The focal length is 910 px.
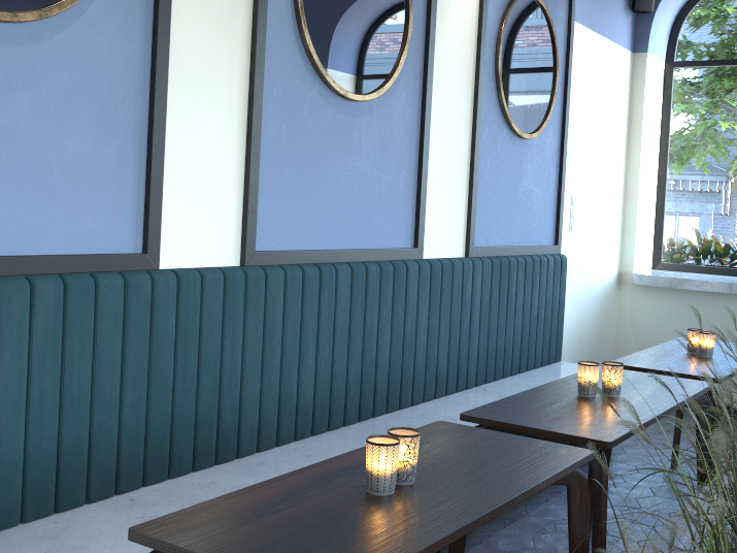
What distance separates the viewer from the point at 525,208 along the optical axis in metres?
5.48

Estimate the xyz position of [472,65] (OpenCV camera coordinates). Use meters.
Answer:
(0.55, -1.11, 4.77)

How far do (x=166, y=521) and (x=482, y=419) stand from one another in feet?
4.20

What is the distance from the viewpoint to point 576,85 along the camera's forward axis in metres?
6.01

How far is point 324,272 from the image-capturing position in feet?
12.2

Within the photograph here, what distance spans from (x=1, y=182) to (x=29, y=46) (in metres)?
0.39

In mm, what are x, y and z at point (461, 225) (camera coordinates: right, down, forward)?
(492, -270, 4819)

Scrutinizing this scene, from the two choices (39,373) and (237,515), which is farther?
(39,373)

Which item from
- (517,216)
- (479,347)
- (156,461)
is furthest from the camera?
(517,216)

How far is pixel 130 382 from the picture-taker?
2.91 metres

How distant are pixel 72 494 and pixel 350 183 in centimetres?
177

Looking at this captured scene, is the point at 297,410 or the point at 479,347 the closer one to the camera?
the point at 297,410

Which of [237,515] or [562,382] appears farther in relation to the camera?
[562,382]

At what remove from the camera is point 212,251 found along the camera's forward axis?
10.8 feet

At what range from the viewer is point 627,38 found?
22.2 ft

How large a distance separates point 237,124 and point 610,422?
1661mm

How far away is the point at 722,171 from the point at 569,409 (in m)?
4.68

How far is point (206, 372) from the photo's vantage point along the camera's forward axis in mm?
3197

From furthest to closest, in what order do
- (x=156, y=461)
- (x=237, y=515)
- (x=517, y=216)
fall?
(x=517, y=216) > (x=156, y=461) > (x=237, y=515)

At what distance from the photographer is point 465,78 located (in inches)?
186

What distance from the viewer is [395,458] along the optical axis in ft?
6.79

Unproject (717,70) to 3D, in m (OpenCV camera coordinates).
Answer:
(2.75, -1.62, 7.05)

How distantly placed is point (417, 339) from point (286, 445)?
1017 mm
